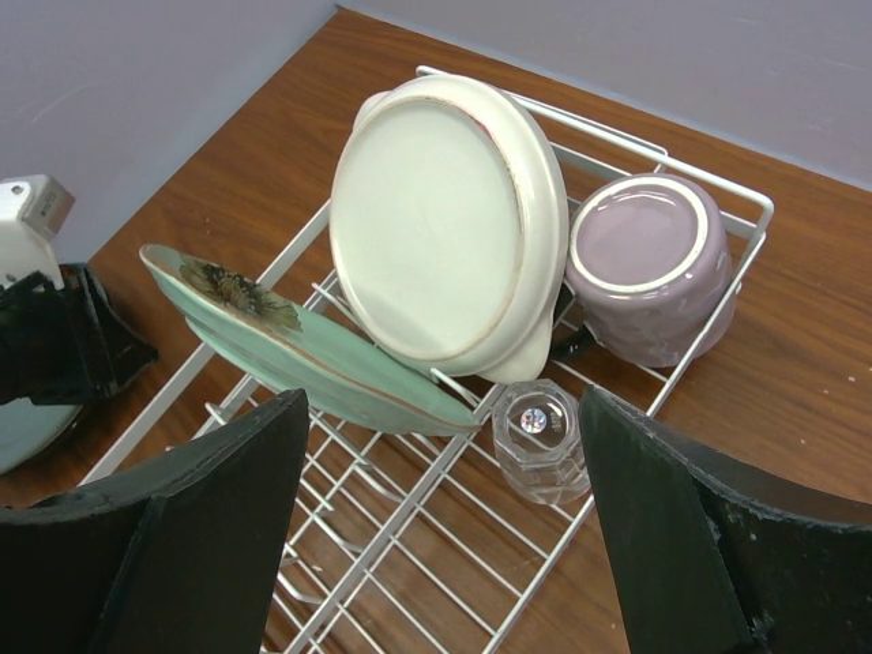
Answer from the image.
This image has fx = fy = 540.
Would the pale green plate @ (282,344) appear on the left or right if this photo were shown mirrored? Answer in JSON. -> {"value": "right"}
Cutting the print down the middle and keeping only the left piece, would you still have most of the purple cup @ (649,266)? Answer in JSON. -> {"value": "no"}
